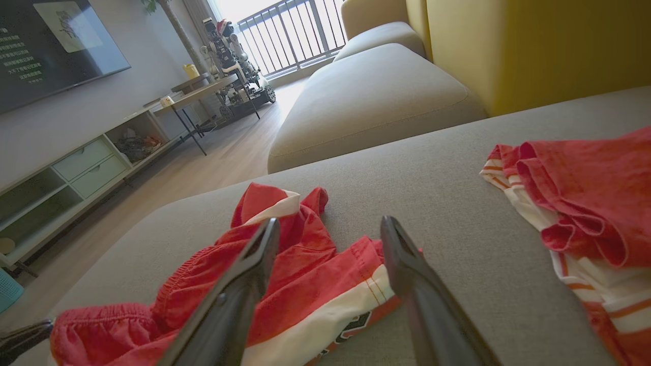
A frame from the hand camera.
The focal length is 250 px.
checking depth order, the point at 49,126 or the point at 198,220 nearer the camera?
the point at 198,220
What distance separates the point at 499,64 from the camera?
48 centimeters
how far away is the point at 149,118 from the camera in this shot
201 centimeters
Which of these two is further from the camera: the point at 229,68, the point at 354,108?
the point at 229,68
